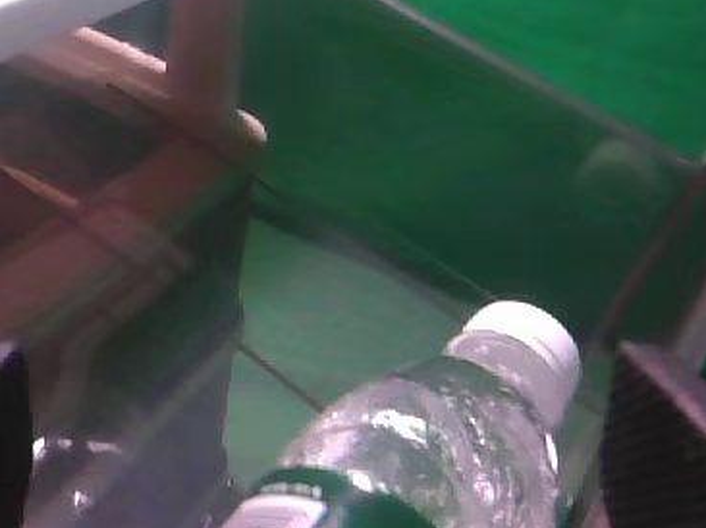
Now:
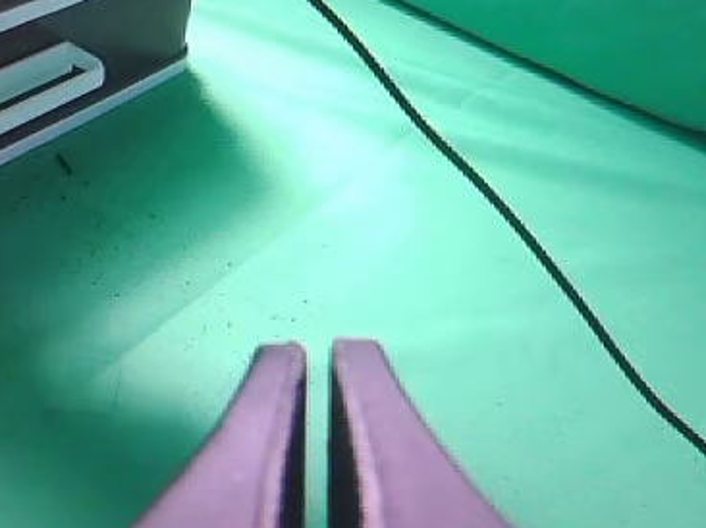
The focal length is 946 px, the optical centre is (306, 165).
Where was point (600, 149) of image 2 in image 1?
out of view
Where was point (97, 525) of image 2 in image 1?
out of view
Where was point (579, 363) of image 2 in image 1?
out of view
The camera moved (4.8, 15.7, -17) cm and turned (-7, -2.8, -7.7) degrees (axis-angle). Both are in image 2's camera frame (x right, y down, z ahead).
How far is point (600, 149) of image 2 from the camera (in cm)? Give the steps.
Match in image 1: out of view, so can't triangulate
Depth by eye ~ 68.8 cm
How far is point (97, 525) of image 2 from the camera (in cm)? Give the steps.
Match in image 1: out of view, so can't triangulate
Depth by eye ~ 39.5 cm
